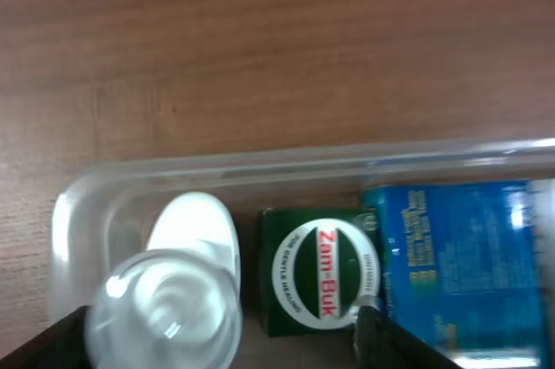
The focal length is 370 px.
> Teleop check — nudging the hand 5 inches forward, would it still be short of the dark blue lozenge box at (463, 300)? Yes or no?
no
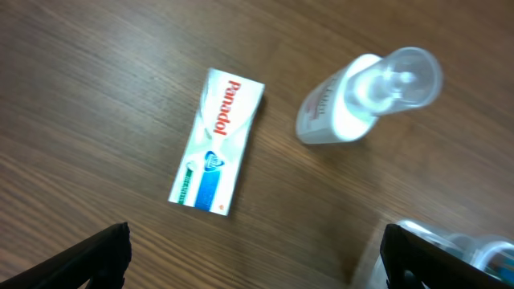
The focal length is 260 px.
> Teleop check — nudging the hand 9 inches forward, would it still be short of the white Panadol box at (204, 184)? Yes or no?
no
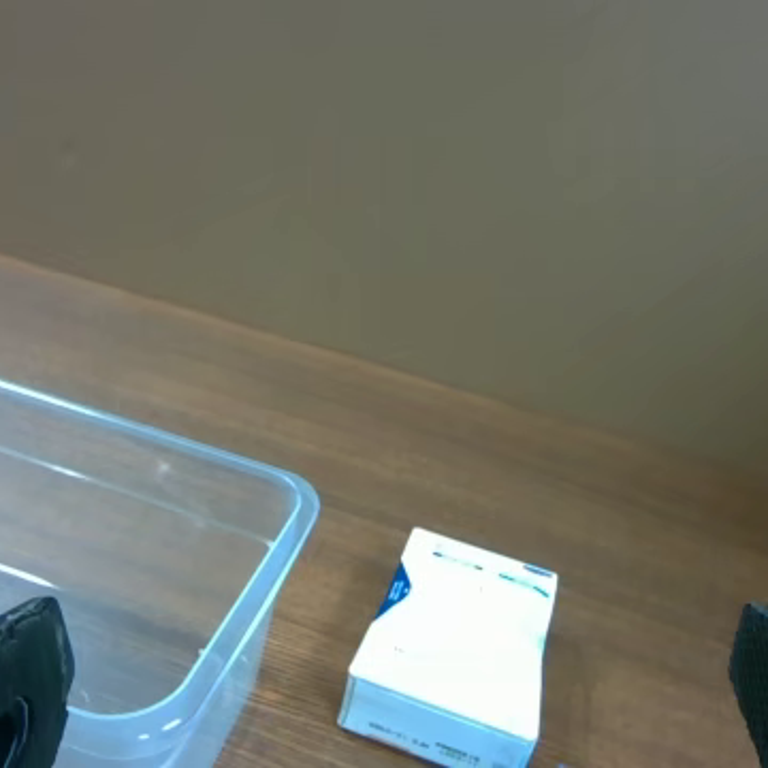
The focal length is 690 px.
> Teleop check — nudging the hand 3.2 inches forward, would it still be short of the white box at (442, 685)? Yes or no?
yes
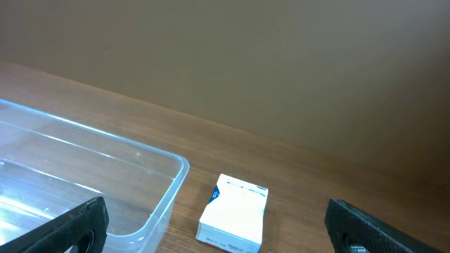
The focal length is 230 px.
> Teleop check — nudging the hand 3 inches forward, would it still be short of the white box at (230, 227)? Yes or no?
yes
